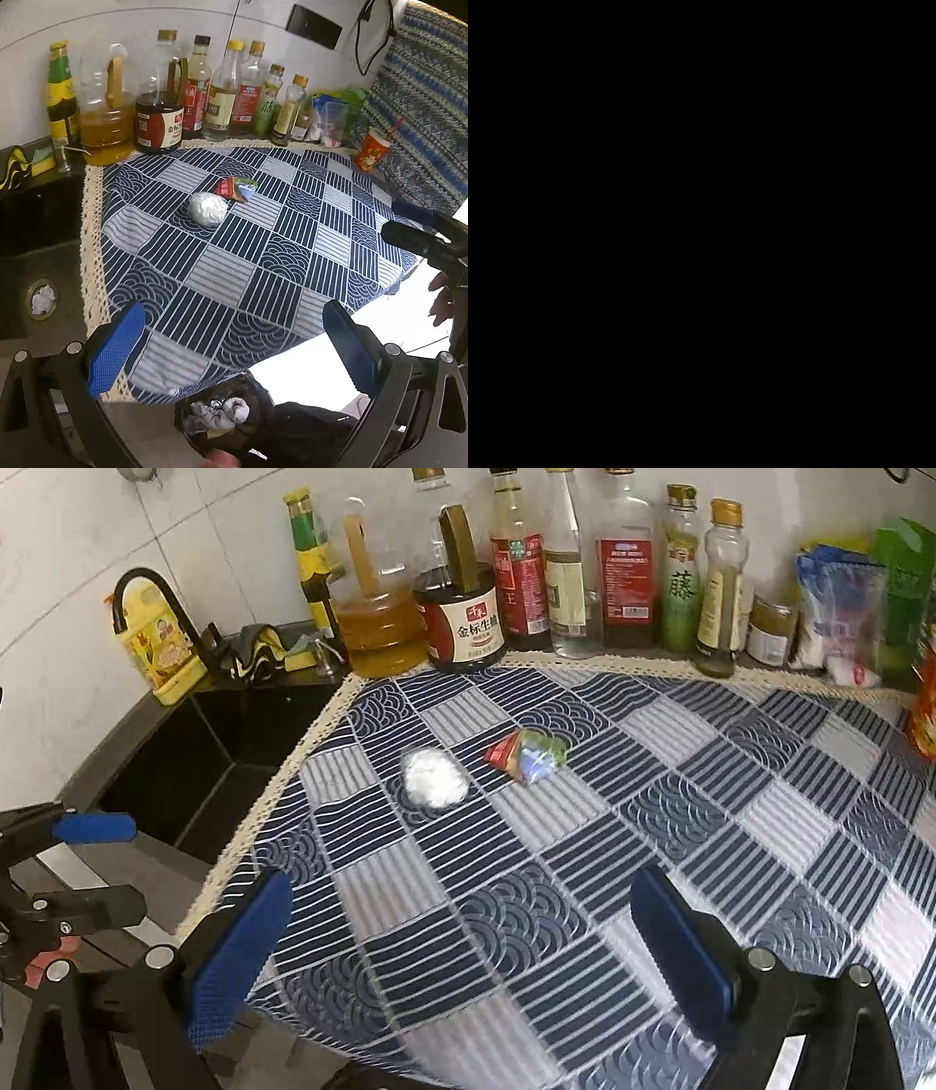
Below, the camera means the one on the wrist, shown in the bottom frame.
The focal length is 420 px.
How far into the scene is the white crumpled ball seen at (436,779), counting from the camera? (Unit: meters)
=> Roughly 0.327 m from the viewpoint.
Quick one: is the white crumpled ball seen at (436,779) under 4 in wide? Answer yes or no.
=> Yes.
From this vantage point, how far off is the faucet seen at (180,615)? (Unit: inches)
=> About 23.0 in from the camera.
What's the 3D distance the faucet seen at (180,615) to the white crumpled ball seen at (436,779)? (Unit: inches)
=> Somewhere around 23.5 in.
